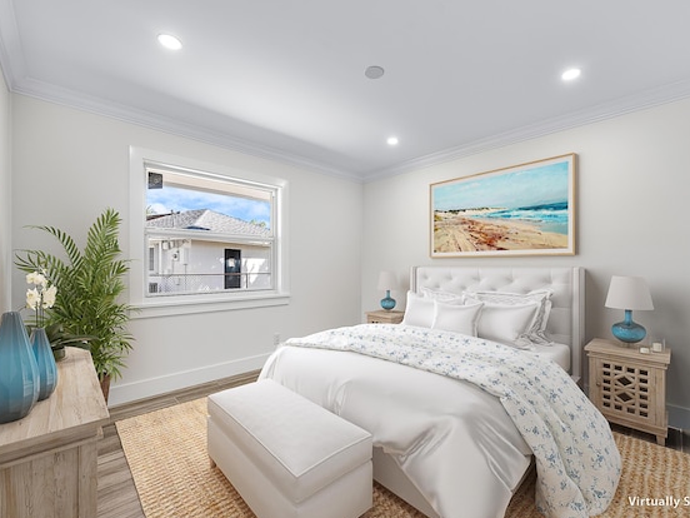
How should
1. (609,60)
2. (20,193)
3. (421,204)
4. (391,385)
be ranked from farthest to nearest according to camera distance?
1. (421,204)
2. (20,193)
3. (609,60)
4. (391,385)

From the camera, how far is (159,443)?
7.68 feet

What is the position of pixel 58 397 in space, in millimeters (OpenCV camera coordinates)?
(-1183, 573, 1439)

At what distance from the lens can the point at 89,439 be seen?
121 centimetres

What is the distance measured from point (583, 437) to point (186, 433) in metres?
2.54

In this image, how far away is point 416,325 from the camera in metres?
3.12

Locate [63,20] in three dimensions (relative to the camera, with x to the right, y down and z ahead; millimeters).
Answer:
(-1590, -1350, 1988)

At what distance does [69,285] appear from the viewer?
2541mm

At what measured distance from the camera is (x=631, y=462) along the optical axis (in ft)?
6.39

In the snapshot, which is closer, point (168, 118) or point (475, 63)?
point (475, 63)

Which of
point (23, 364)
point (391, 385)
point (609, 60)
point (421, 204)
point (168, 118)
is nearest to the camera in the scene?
point (23, 364)

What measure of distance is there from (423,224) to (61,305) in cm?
355

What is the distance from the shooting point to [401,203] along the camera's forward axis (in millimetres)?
4428

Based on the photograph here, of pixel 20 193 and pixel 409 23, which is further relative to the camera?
pixel 20 193

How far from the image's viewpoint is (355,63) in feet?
7.42

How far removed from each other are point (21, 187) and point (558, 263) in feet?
14.7

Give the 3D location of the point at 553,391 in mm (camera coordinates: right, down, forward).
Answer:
(1128, 712, 1724)

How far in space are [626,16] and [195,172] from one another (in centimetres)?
356

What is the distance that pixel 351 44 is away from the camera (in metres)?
2.07

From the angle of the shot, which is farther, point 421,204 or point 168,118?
point 421,204

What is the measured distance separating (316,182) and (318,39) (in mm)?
2422

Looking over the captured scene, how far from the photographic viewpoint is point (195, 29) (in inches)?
78.7

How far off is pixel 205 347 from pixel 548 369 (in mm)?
3080
